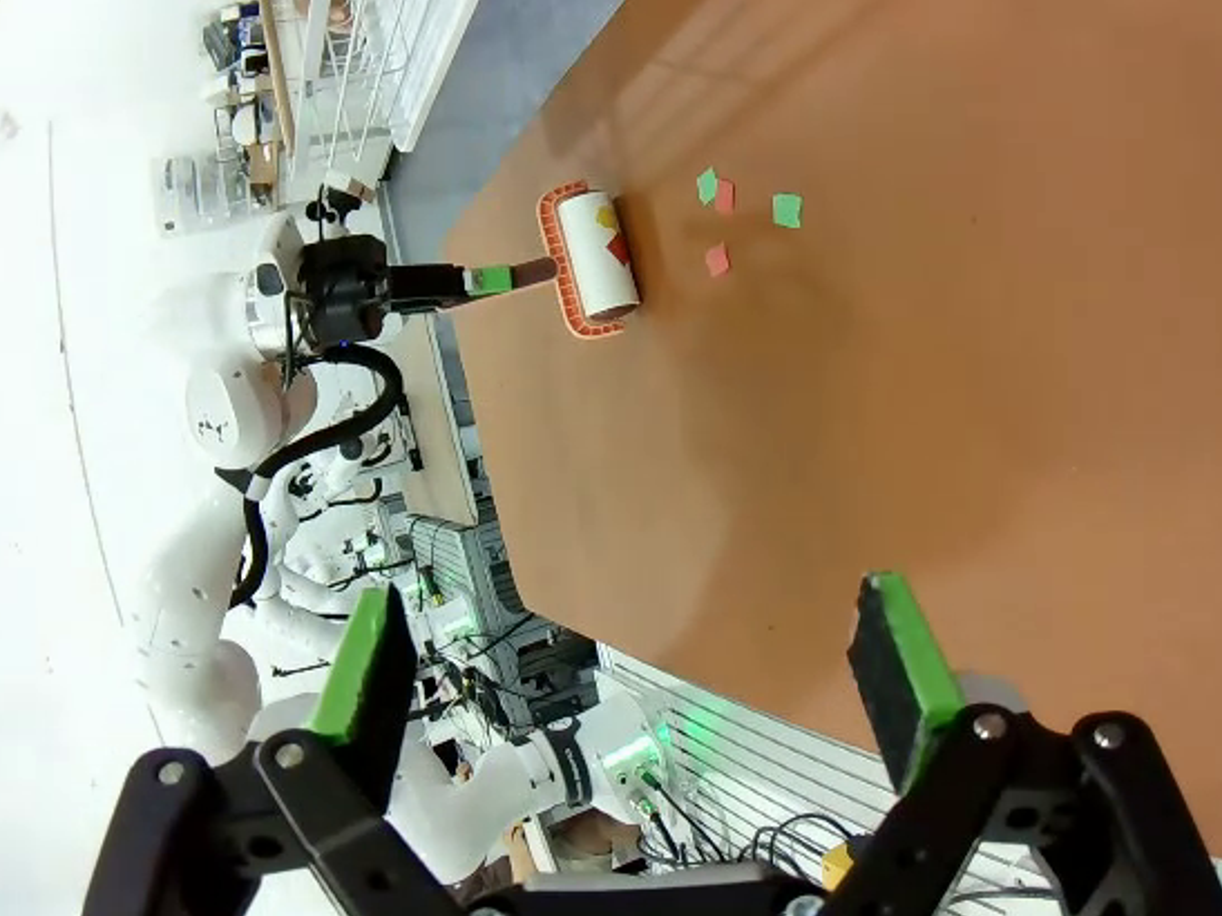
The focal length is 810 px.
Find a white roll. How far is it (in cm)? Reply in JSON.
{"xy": [595, 244], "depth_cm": 66.3}
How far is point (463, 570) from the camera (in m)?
2.429
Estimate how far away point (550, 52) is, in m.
2.792
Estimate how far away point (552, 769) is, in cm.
102.0
